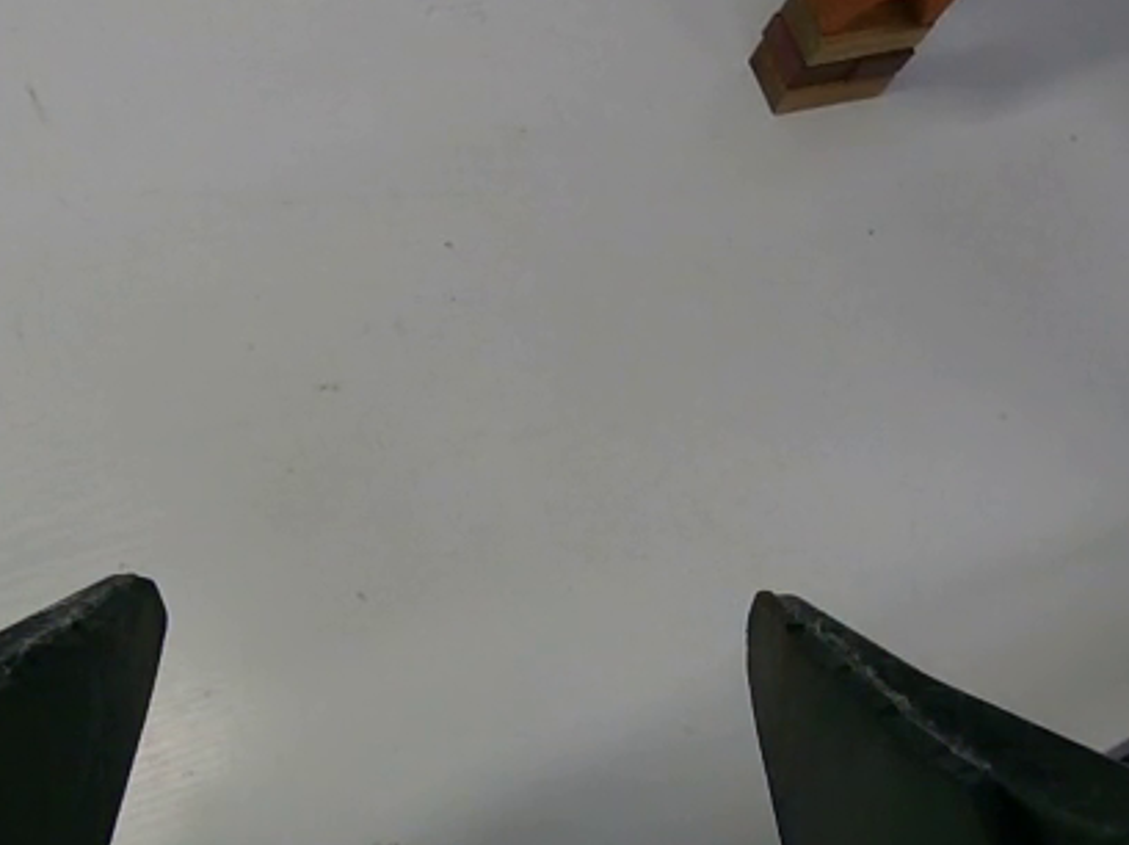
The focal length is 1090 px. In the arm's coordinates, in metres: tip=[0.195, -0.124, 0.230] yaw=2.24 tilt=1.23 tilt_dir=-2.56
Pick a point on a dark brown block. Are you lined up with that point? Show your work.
Dark brown block: pixel (832, 84)
Going straight down, the gripper lands at: (310, 760)
Offset right in the image ~ 0.205 m
Offset up in the image ~ 0.292 m
Image right, in the arm's axes = (cos(yaw), sin(yaw)) = (cos(2.24), sin(2.24)) = (-0.620, 0.784)
Image up, in the arm's axes = (-sin(yaw), cos(yaw)) = (-0.784, -0.620)
Move = offset right * image right + offset up * image up = 0.205 * (-0.620, 0.784) + 0.292 * (-0.784, -0.620) = (-0.356, -0.020) m
Goal = tip + move = (0.195, -0.124) + (-0.356, -0.020) = (-0.161, -0.144) m
Distance to move = sqrt((-0.356)**2 + (-0.020)**2) = 0.357 m
Lined up (within 0.02 m)? 0.357 >= 0.02, so no
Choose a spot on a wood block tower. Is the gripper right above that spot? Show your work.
Wood block tower: pixel (857, 15)
Going straight down, the gripper lands at: (310, 760)
Offset right in the image ~ 0.191 m
Offset up in the image ~ 0.289 m
Image right, in the arm's axes = (cos(yaw), sin(yaw)) = (cos(2.24), sin(2.24)) = (-0.620, 0.784)
Image up, in the arm's axes = (-sin(yaw), cos(yaw)) = (-0.784, -0.620)
Move = offset right * image right + offset up * image up = 0.191 * (-0.620, 0.784) + 0.289 * (-0.784, -0.620) = (-0.345, -0.029) m
Goal = tip + move = (0.195, -0.124) + (-0.345, -0.029) = (-0.150, -0.153) m
Distance to move = sqrt((-0.345)**2 + (-0.029)**2) = 0.346 m
Lined up (within 0.02 m)? 0.346 >= 0.02, so no
